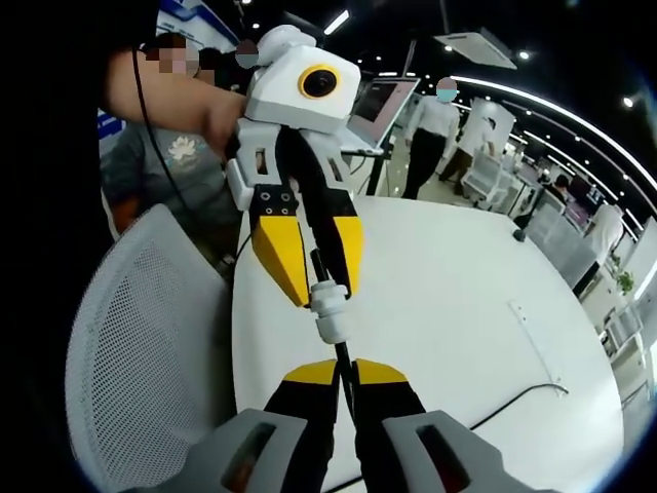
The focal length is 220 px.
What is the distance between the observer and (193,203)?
55.6 cm

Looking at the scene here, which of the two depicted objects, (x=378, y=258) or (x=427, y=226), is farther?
(x=427, y=226)

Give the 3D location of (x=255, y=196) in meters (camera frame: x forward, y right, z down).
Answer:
(0.112, -0.046, -0.032)

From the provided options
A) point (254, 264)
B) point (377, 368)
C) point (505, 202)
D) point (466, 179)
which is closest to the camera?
point (377, 368)

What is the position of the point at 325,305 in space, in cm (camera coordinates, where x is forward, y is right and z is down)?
(10.6, -0.6, 2.5)

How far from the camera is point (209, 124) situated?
0.498ft

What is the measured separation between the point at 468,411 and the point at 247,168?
1.261 ft

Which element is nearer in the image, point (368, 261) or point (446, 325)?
point (446, 325)

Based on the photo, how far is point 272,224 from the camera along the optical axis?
0.352 ft

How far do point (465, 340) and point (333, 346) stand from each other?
0.233 metres

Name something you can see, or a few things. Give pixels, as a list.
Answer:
- cable (341,354)

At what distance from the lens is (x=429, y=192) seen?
3.053m

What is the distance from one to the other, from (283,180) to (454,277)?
0.434 metres

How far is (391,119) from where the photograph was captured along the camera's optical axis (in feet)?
1.557

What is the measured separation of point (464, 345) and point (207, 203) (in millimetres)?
791

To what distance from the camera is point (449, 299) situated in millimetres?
379

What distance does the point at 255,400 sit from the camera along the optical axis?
201mm

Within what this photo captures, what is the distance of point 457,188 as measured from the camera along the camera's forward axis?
324.3 cm
